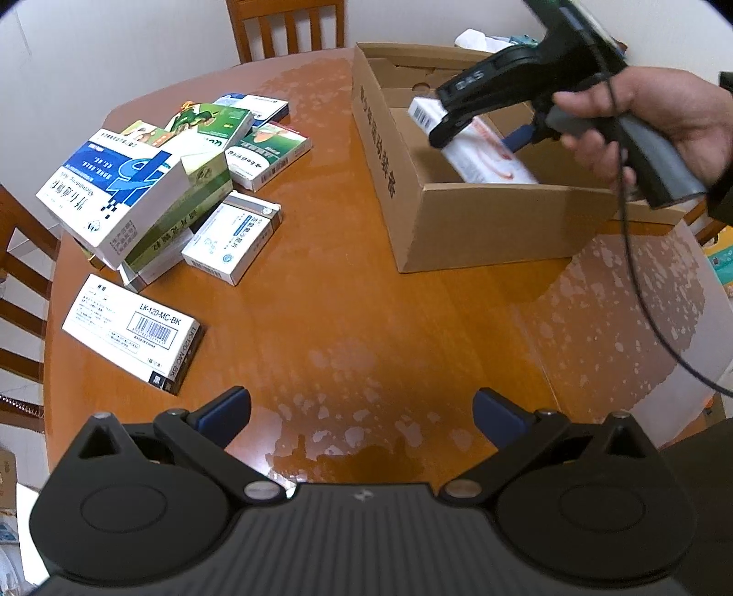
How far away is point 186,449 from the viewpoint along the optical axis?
7.0 cm

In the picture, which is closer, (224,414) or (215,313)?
(224,414)

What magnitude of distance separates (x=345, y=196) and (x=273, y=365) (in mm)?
189

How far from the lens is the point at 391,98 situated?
41.2 centimetres

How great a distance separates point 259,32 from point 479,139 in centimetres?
98.8

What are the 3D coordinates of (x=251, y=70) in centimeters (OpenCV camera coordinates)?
(-20.7, -43.2, 49.0)

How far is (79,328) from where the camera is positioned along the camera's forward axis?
0.765ft

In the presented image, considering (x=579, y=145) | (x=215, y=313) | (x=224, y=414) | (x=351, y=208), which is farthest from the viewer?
(x=351, y=208)

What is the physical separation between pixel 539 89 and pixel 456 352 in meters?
0.217

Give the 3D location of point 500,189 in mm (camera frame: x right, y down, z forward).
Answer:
(93, -82, 214)

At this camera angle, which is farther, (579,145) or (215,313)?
(215,313)

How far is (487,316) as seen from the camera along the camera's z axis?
0.293m

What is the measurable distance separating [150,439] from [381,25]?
1364 millimetres

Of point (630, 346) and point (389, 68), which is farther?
point (389, 68)

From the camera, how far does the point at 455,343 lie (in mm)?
281

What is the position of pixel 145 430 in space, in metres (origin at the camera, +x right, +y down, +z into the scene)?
(-0.065, 0.036, 0.081)

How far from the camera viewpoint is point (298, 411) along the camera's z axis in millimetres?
248

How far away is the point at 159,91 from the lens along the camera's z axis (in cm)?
46.8

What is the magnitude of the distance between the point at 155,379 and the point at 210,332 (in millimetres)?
66

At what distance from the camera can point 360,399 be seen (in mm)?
256

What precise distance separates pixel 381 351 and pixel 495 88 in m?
0.218

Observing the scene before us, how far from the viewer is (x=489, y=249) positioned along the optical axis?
287 millimetres

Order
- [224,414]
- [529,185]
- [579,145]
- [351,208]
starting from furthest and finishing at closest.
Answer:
[351,208]
[529,185]
[579,145]
[224,414]
